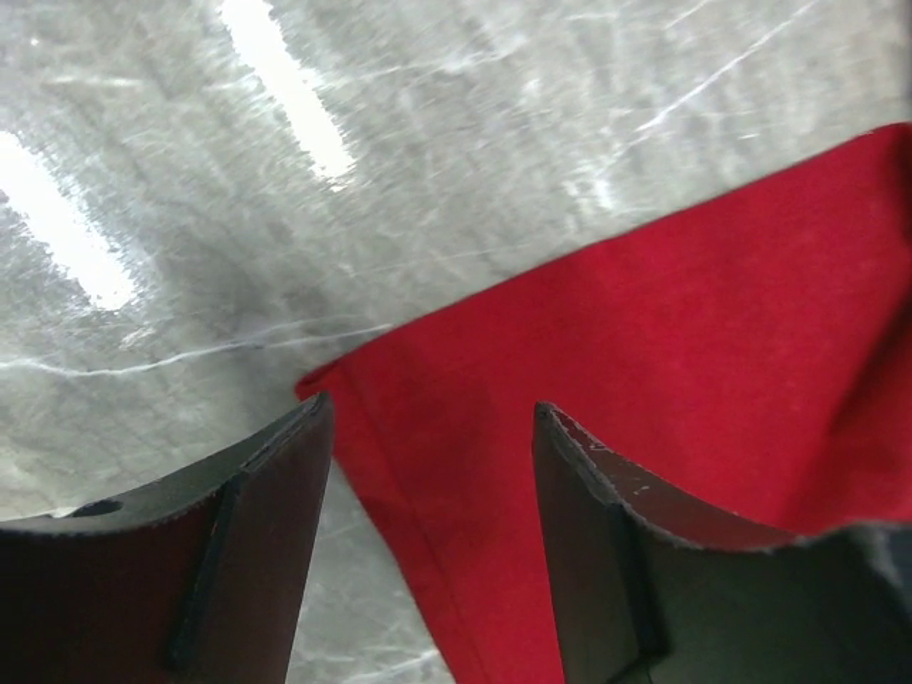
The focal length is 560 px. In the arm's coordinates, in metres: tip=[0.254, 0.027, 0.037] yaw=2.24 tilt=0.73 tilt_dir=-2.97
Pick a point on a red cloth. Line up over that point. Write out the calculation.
Red cloth: pixel (727, 341)
Spot straight below the gripper: (400, 381)
Error right in the picture ~ 0.131 m
Error up in the picture ~ 0.004 m
Picture right, in the arm's axes = (cos(yaw), sin(yaw)) = (cos(2.24), sin(2.24)) = (-0.620, 0.784)
Picture up, in the arm's axes = (-sin(yaw), cos(yaw)) = (-0.784, -0.620)
Move = error right * picture right + error up * picture up = 0.131 * (-0.620, 0.784) + 0.004 * (-0.784, -0.620) = (-0.084, 0.100) m
New position = tip + move = (0.254, 0.027) + (-0.084, 0.100) = (0.170, 0.127) m
Distance to move = sqrt((-0.084)**2 + 0.100**2) = 0.131 m
Lined up before moving (within 0.02 m)? 0.131 >= 0.02, so no
